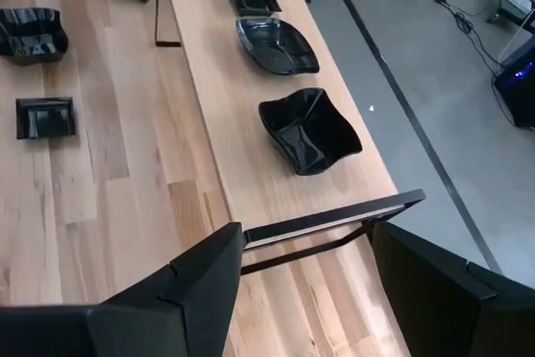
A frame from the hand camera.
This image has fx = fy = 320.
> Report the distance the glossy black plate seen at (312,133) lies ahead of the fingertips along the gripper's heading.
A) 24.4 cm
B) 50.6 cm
A) 24.4 cm
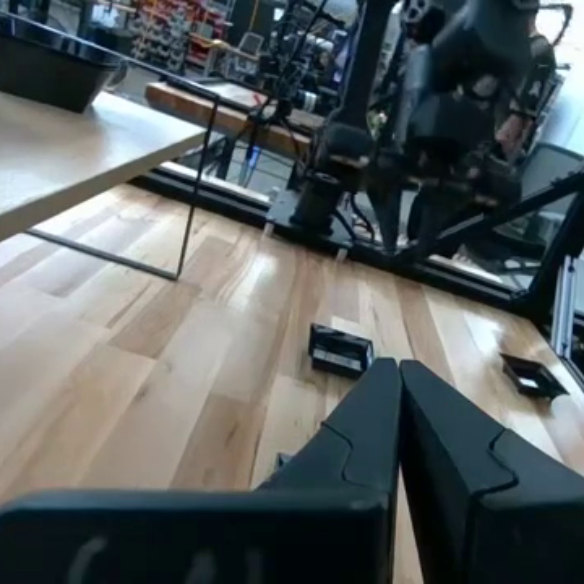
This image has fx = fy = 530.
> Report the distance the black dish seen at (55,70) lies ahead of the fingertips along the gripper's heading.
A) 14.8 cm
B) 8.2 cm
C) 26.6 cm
C) 26.6 cm
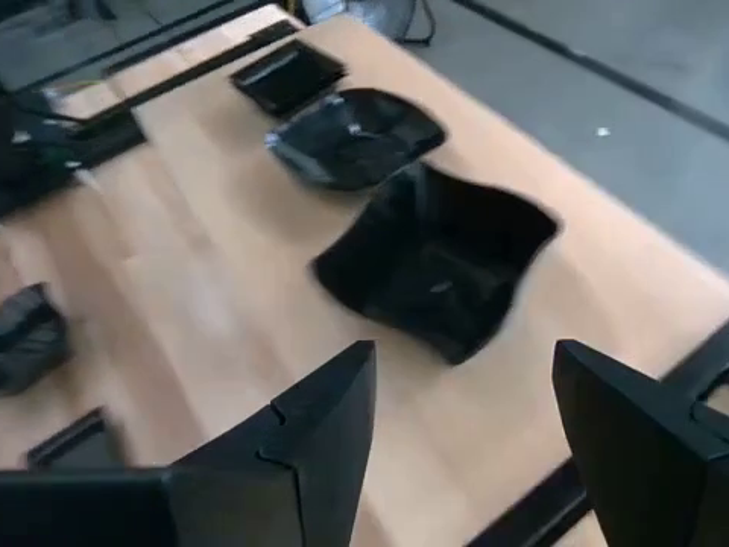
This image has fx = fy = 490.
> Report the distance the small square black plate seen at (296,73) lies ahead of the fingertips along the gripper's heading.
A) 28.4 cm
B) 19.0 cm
A) 28.4 cm
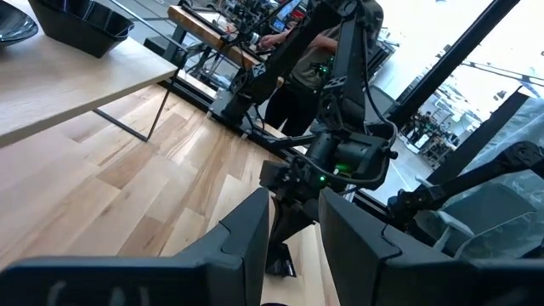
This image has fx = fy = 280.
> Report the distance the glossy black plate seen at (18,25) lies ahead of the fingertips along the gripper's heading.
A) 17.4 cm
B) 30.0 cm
A) 17.4 cm
